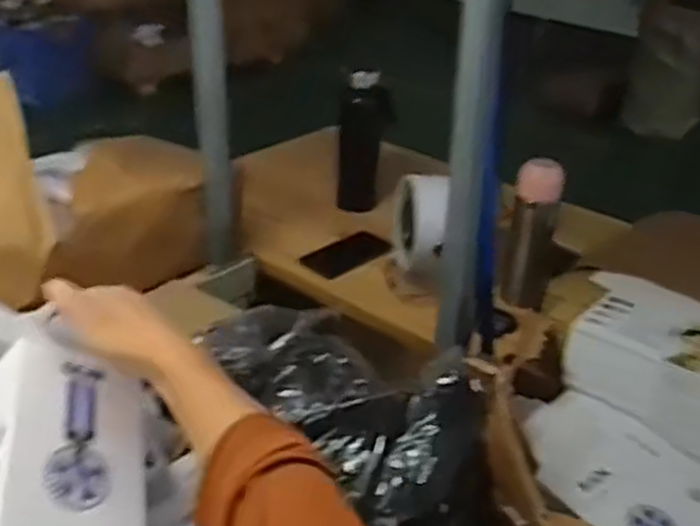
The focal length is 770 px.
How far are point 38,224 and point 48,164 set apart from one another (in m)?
0.311

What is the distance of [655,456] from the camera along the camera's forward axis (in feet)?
2.405

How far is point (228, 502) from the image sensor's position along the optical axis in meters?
0.386

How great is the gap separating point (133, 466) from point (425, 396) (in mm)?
305

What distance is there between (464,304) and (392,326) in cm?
24.1

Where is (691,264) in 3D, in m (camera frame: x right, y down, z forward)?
(0.443, 0.002, 0.998)

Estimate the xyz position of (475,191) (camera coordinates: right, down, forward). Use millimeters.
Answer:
(133, -76, 816)

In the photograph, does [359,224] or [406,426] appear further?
[359,224]

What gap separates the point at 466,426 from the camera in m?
0.739

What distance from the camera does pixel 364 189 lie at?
138.5cm

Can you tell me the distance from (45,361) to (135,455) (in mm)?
94

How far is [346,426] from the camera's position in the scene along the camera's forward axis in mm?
748

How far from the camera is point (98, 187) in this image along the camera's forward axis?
1.019 meters

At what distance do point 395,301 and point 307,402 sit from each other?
0.431m

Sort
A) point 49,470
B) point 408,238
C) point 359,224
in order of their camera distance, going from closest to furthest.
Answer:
point 49,470
point 408,238
point 359,224

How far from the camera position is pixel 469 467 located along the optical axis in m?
0.733

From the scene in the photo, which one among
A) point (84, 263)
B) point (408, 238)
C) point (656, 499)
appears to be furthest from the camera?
point (408, 238)

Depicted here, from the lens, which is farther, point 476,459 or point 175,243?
point 175,243

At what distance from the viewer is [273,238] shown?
51.71 inches

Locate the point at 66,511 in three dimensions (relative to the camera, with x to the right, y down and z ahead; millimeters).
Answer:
(-184, 161, 498)

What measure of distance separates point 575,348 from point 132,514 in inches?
19.60

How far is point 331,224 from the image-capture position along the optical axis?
136.9cm
